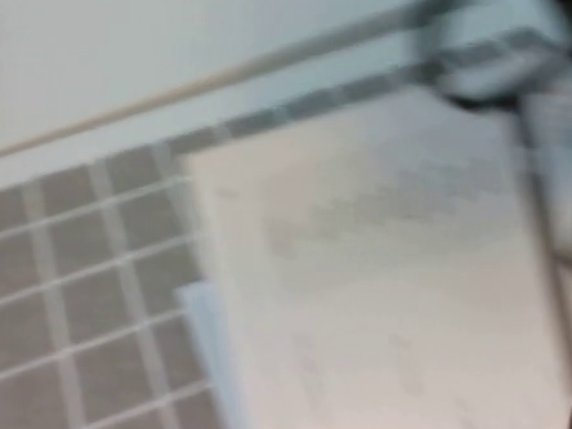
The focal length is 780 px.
Query: Pixel (539,232) and the blurred book at (393,309): distance?
1: 0.09 m
2: 0.16 m
Result: 1
Query: Pixel (61,175) and pixel (67,324): distance?
1: 0.11 m
2: 0.06 m
Result: 1
Query: Pixel (414,387) and pixel (290,182): distance?
1: 0.16 m
2: 0.37 m
3: 0.24 m
4: 0.56 m
Result: 1
Query: Pixel (348,228) and pixel (47,383): distance?
1: 0.17 m
2: 0.08 m
3: 0.35 m
Result: 1
Query: how far away is the blurred book at (393,309) from the camera in this shot
1: 2.61 m
2: 1.35 m
3: 0.70 m
4: 0.36 m
Result: 4
Query: Going by depth from the camera, is pixel (414,387) the nearer one relative to pixel (61,175)?
1: Yes
2: No
Result: 1
Query: Which one is more in the foreground, pixel (290,182) or pixel (47,383)?
1: pixel (47,383)
2: pixel (290,182)
Result: 1
